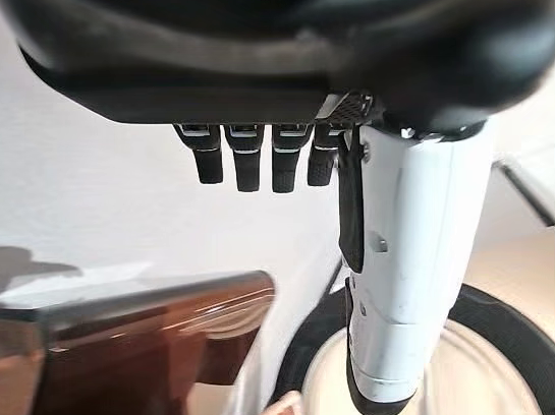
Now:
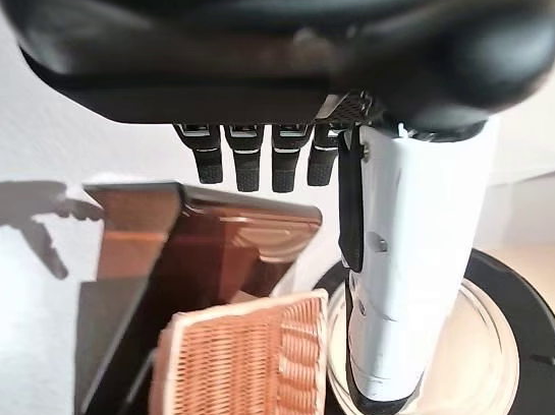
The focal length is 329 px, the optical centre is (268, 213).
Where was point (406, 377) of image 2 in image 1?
on the gripper
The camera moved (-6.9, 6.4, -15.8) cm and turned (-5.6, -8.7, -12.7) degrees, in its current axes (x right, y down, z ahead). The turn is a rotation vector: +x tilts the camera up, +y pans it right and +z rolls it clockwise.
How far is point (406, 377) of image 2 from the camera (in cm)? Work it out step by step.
In image 1: it moves with the camera, so can't triangulate
Depth by eye ≈ 10.5 cm
